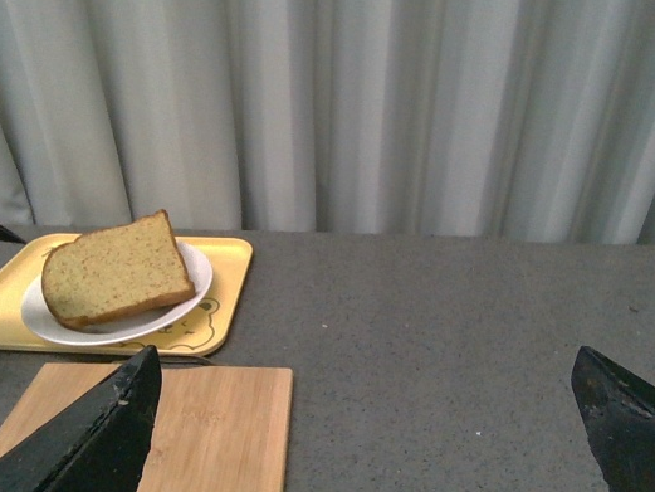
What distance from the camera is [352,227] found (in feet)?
2.474

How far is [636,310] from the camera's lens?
1.915 ft

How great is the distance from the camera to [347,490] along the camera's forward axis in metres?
0.380

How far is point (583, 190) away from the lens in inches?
27.73

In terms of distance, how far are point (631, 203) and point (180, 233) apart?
63.5 cm

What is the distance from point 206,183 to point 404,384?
15.32 inches

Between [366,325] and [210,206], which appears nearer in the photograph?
[366,325]

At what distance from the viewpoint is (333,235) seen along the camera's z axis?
734mm

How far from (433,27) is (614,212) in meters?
0.366

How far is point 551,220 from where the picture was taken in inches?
28.11

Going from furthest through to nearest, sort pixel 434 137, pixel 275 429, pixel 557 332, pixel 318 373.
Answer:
pixel 434 137 → pixel 557 332 → pixel 318 373 → pixel 275 429

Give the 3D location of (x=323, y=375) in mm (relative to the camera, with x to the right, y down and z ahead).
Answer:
(-4, 125, 484)

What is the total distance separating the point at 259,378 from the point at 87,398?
1.285ft

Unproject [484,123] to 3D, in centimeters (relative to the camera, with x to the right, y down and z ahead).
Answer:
(20.4, -15.9, 65.6)

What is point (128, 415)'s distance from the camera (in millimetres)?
84

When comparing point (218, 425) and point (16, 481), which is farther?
point (218, 425)

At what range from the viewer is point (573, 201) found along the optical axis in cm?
70.2

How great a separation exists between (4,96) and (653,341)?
0.835m

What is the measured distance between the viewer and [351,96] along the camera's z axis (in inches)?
26.01

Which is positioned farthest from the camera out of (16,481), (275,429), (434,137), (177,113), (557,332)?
(434,137)

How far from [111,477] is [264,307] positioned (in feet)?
1.644

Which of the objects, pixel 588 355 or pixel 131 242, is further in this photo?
pixel 131 242

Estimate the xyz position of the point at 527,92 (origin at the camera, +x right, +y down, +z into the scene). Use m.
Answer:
(0.262, -0.202, 0.662)
